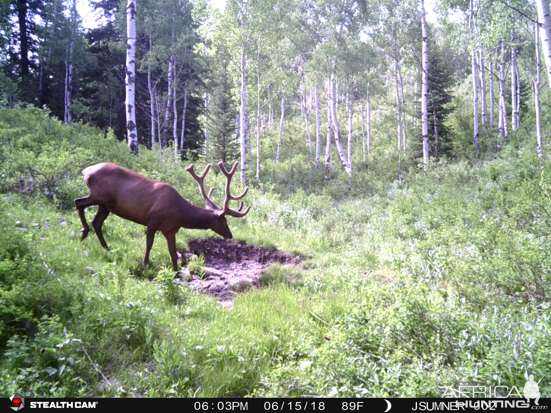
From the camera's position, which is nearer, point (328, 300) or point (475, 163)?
point (328, 300)

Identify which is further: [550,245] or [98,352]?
[550,245]

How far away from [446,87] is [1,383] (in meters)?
24.4

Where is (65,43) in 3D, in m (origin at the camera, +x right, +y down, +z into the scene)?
(-14.97, -11.65, 23.92)

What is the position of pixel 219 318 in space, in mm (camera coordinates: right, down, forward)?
(-683, 1362, 4090)

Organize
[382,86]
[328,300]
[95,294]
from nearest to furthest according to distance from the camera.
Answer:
[95,294]
[328,300]
[382,86]

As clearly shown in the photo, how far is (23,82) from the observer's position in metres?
22.2

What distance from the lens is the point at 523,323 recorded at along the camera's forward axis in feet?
8.65

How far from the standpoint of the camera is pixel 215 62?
3048 centimetres

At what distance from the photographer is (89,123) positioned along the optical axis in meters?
19.4

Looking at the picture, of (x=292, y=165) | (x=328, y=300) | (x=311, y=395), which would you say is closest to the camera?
(x=311, y=395)

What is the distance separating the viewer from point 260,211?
11.6 m

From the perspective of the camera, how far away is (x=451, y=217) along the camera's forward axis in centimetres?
707

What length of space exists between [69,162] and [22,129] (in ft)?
11.5

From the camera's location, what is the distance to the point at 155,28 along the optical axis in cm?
2481

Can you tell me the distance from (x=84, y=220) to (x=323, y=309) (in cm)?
410

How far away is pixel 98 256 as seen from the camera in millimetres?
5254

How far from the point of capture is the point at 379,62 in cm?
2547

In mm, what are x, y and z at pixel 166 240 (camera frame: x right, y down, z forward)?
(-2237, 699, 6852)

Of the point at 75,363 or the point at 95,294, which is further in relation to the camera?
the point at 95,294

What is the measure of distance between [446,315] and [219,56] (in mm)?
30423

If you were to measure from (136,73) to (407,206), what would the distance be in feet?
85.4

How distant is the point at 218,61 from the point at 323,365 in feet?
99.3
